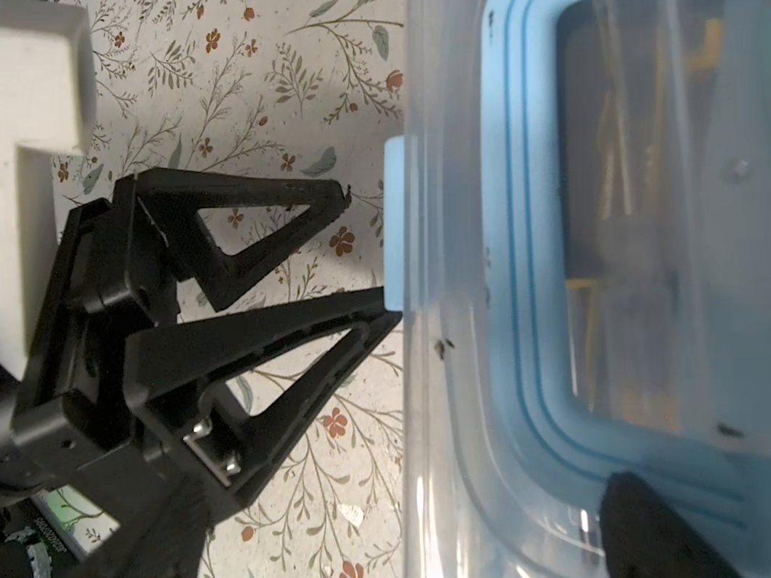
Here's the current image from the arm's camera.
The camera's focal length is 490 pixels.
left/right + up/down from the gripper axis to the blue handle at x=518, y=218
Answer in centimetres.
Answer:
right 2.7 centimetres and up 3.8 centimetres
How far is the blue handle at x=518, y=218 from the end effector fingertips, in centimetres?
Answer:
6.0 centimetres
